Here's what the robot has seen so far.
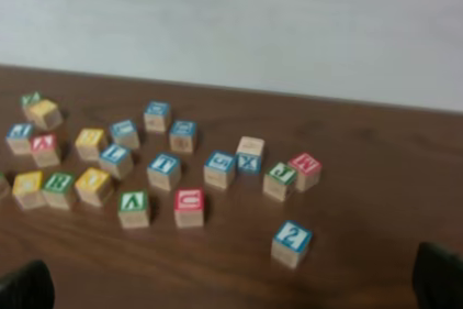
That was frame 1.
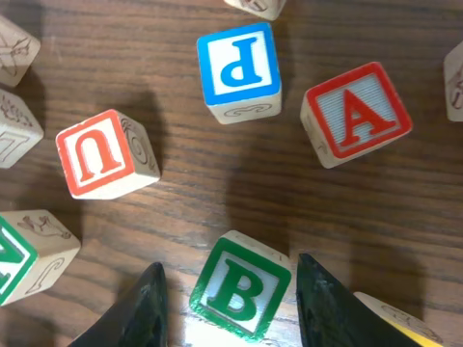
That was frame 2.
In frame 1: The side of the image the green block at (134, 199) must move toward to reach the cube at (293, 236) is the right.
